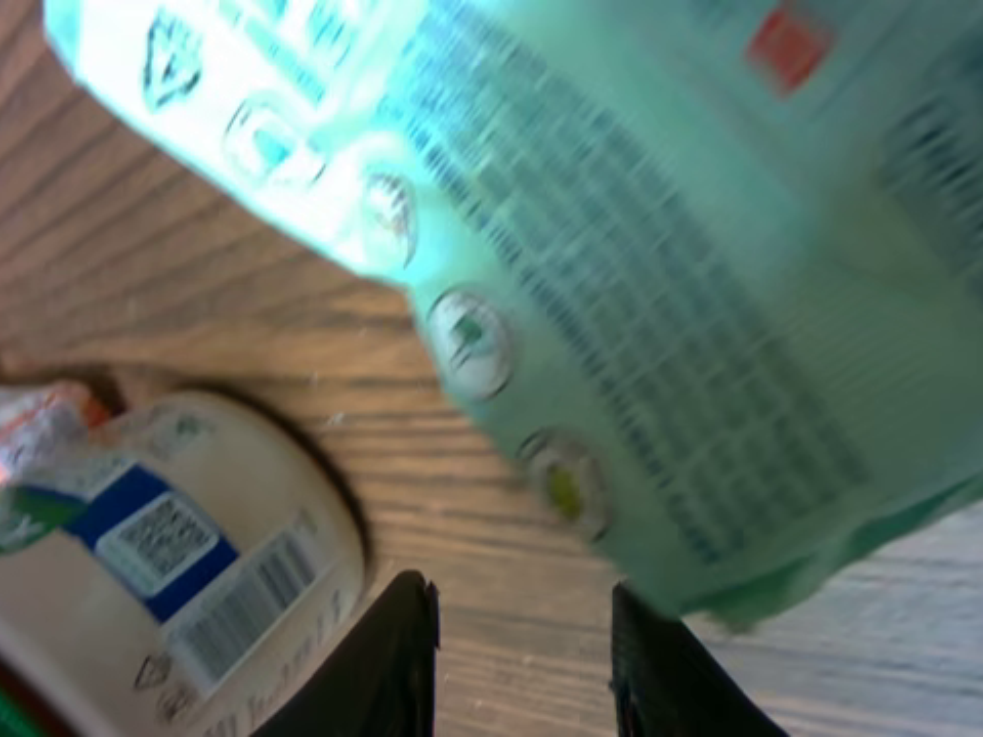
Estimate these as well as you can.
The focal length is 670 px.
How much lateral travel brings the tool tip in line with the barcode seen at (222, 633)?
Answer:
left: 5.4 cm
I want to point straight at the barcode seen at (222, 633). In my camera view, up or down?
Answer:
down
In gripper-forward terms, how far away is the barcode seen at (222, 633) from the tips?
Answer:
1.1 cm
